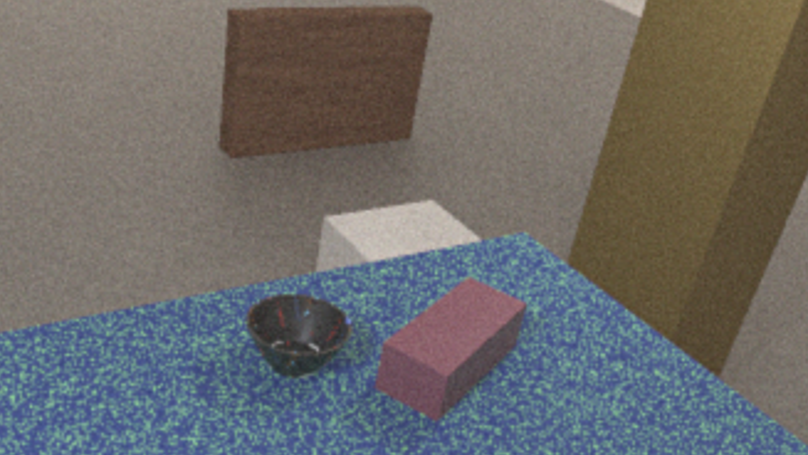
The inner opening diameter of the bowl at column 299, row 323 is 11.6 cm.
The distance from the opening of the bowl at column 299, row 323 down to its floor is 5.0 cm.
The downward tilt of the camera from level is 28 degrees.
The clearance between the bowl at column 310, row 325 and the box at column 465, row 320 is 4.1 cm.
